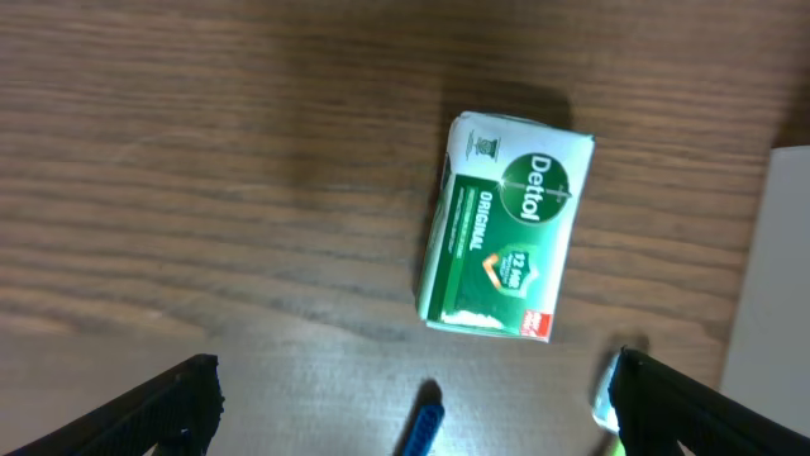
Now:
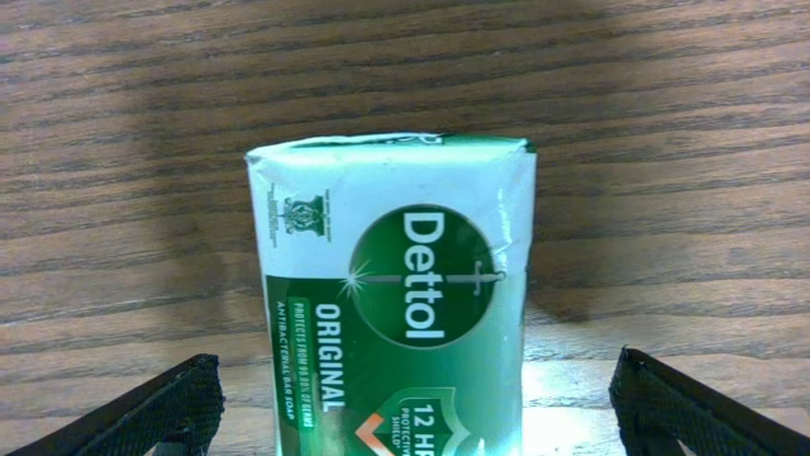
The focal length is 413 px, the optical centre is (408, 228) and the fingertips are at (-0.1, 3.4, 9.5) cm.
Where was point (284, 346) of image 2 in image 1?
[458, 211]
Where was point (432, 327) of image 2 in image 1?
[534, 213]
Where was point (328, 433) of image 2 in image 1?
[468, 262]
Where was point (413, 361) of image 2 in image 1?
[521, 229]
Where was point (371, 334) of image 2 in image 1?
[504, 211]
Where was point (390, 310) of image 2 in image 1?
[516, 201]
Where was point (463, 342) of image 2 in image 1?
[547, 225]
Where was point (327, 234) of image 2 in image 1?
[495, 158]
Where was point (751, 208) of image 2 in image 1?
[689, 203]
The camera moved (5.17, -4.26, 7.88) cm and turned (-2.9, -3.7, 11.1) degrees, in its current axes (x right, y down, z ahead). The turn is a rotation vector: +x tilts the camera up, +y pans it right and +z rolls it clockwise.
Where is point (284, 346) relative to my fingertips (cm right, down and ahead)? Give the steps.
Same point in image 1: (458, 211)
Lens distortion: small
Corrected for the turn = (458, 211) rotated by (2.9, 3.7, -11.1) degrees = (479, 178)
Shift in x = 479 − 284 = 195 px
Pixels from centre = 479 − 408 = 71 px
Depth = (focal length × move right − pixels from centre × move ahead) ÷ shift = (413 × 5.17 − 71 × 7.88) ÷ 195 = (2135.21 − 559.48) ÷ 195 = 1575.73 ÷ 195 = 8.1 cm
Right of the camera = (x − centre x) × depth ÷ focal length = (284 − 408) × 8.1 ÷ 413 = -2.4 cm
Down from the camera = (y − centre y) × depth ÷ focal length = (346 − 228) × 8.1 ÷ 413 = 2.3 cm
From the fingertips = (right, down, depth) − fingertips = (-2.4, 2.3, 8.1) − (-0.1, 3.4, 9.5) = (-2.3, -1.1, -1.4) cm
Between the fingers? maybe
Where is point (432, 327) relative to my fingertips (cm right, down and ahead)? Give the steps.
Same point in image 1: (534, 213)
Lens distortion: small
Corrected for the turn = (534, 213) rotated by (2.9, 3.7, -11.1) degrees = (557, 164)
Shift in y = 164 − 327 = -163 px
Pixels from centre = 164 − 228 = -64 px
Depth = (focal length × move down − pixels from centre × move ahead) ÷ shift = (413 × (-4.26) − (-64) × 7.88) ÷ (-163) = (-1759.38 − (-504.32)) ÷ (-163) = -1255.06 ÷ (-163) = 7.7 cm
Right of the camera = (x − centre x) × depth ÷ focal length = (432 − 408) × 7.7 ÷ 413 = 0.4 cm
Down from the camera = (y − centre y) × depth ÷ focal length = (327 − 228) × 7.7 ÷ 413 = 1.8 cm
From the fingertips = (right, down, depth) − fingertips = (0.4, 1.8, 7.7) − (-0.1, 3.4, 9.5) = (0.5, -1.6, -1.8) cm
Between the fingers? no
